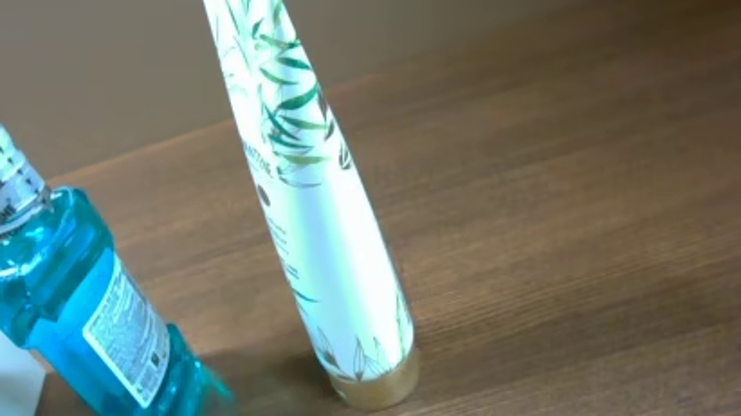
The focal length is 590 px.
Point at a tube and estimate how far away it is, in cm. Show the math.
Location: (309, 188)
Opposite edges: (256, 184), (347, 149)
Size in the image = sqrt((347 - 256)^2 + (184 - 149)^2) = 97 px
Physical size ≈ 3.6 cm
Depth = focal length * physical size / size in the image = 590 * 3.6 / 97 = 21.9 cm
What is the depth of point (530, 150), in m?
0.432
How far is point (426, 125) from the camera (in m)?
0.498
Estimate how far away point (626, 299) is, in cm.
30.6
